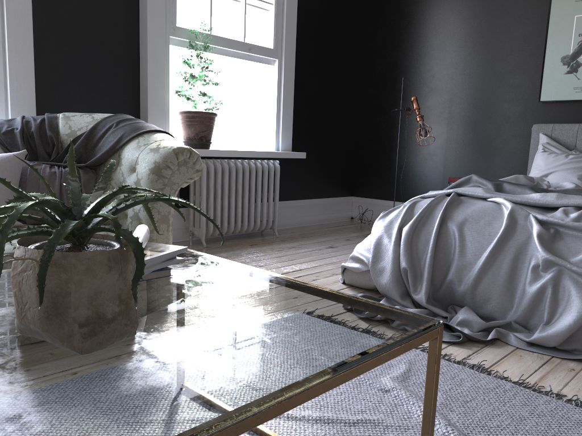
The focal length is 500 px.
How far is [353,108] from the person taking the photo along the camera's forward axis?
6.72m

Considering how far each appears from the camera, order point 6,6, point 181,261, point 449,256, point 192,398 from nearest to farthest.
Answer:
point 192,398
point 181,261
point 449,256
point 6,6

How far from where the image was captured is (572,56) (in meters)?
4.92

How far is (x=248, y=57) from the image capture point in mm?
5249

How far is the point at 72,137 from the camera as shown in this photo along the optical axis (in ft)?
10.6

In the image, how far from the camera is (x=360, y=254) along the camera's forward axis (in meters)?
3.37

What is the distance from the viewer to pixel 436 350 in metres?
1.19

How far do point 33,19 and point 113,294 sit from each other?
12.1 feet

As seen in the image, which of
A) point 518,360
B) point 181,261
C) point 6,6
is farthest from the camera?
point 6,6

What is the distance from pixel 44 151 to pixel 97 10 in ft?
5.25

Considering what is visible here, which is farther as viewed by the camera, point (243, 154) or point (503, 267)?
point (243, 154)

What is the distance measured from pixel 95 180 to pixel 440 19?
178 inches

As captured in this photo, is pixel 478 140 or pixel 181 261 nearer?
pixel 181 261

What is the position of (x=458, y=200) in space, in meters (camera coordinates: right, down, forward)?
(1.10, -0.18, 3.30)

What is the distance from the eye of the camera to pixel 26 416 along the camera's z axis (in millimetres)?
712

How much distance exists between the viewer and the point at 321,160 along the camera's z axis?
640 cm

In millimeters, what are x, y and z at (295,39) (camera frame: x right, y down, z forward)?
(47, -2092, 5582)

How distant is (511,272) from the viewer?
2759 mm

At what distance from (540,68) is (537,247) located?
10.9 ft

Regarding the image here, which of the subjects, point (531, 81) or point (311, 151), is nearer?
point (531, 81)

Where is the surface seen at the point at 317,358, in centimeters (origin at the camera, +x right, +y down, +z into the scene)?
(5, 25, 95)

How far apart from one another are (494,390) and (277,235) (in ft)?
11.7

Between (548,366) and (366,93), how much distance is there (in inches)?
195
